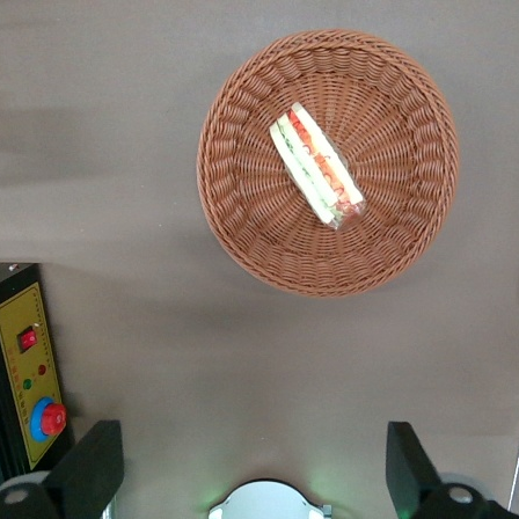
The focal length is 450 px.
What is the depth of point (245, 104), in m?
0.51
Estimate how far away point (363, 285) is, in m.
0.55
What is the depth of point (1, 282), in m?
0.52
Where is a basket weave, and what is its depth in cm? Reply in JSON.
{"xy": [366, 93], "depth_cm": 51.5}
